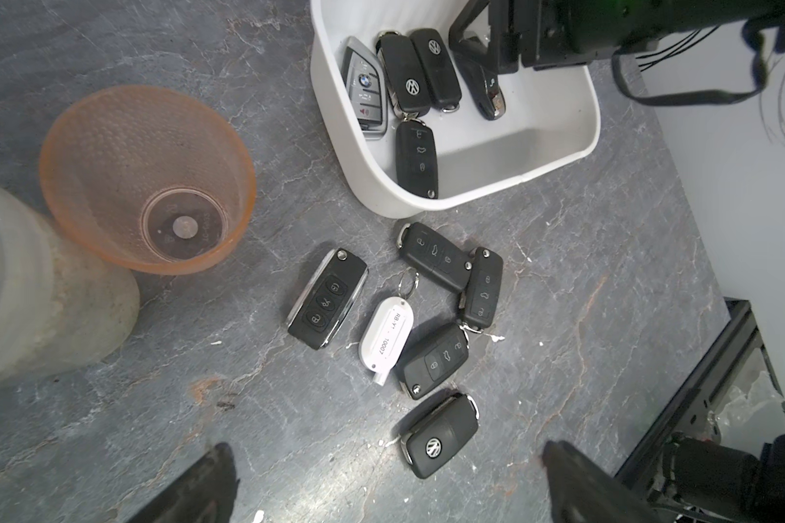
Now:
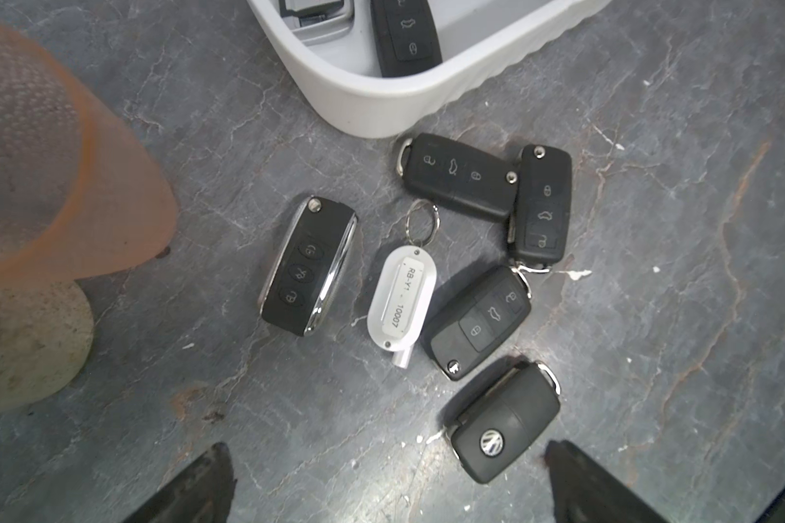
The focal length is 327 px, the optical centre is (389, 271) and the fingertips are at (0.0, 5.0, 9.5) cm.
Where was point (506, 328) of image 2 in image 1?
[452, 367]
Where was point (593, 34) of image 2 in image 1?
[523, 185]
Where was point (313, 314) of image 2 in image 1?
[329, 335]
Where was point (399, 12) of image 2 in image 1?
[417, 141]
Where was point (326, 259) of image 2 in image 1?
[345, 296]
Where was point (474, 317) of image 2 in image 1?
[434, 356]
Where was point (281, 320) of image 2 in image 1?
[303, 335]
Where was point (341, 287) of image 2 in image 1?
[345, 318]
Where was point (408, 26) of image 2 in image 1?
[421, 151]
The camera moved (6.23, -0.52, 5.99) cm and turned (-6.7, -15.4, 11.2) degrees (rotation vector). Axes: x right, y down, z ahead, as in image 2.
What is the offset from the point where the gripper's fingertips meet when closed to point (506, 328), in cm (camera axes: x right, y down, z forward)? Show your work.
Same point in image 1: (452, 367)
Lens distortion: small
Corrected for the turn = (452, 367) rotated by (6.7, 15.4, -11.2) degrees = (563, 310)
Shift in x = 563 - 506 = 57 px
Pixels from centre = 563 - 389 = 174 px
Depth = (focal length * move right - pixels from centre * move ahead) / shift = (327 * 6.23 - 174 * 5.99) / 57 = (2037.21 - 1042.26) / 57 = 994.95 / 57 = 17.5 cm
Right of the camera ~ 6.3 cm
Down from the camera ~ 2.9 cm
Offset = (right, down, depth) - fingertips = (6.3, 2.9, 17.5) - (0.0, 5.0, 9.5) = (6.3, -2.1, 8.0) cm
Between the fingers? no
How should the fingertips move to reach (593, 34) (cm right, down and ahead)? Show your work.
Same point in image 1: (523, 185)
Lens distortion: small, but non-square pixels can throw off triangulation
Depth by eye ~ 21.7 cm
Right of the camera ~ 13.6 cm
Down from the camera ~ -14.8 cm
Offset = (right, down, depth) - fingertips = (13.6, -14.8, 21.7) - (0.0, 5.0, 9.5) = (13.6, -19.8, 12.2) cm
Between the fingers? no
